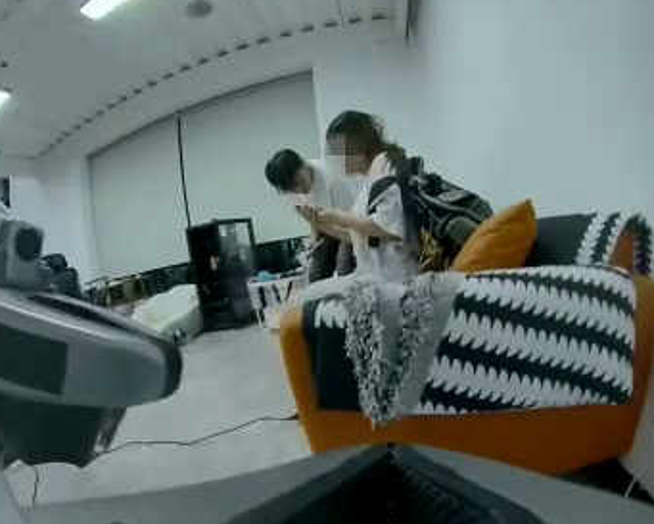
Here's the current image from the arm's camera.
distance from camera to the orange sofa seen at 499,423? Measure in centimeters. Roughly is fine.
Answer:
Estimated at 35 centimeters.
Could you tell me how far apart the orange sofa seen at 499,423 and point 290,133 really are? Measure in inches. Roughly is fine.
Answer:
Roughly 121 inches in a straight line.
